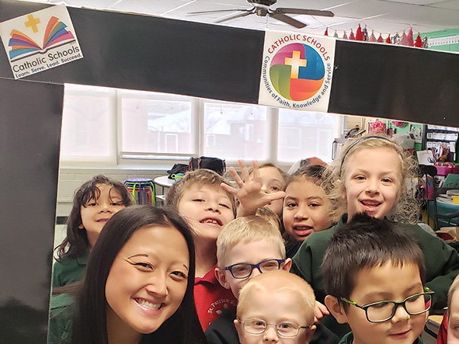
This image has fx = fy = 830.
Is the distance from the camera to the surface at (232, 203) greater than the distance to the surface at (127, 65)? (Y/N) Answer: Y
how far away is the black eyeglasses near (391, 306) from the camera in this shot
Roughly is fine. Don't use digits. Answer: Forty-three inches
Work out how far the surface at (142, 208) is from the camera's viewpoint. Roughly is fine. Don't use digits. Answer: Forty-three inches
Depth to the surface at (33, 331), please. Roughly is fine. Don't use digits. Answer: Forty inches
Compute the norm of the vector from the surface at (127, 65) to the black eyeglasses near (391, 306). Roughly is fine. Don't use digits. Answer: Eighteen inches
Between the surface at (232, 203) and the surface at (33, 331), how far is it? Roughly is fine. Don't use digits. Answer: Fourteen inches
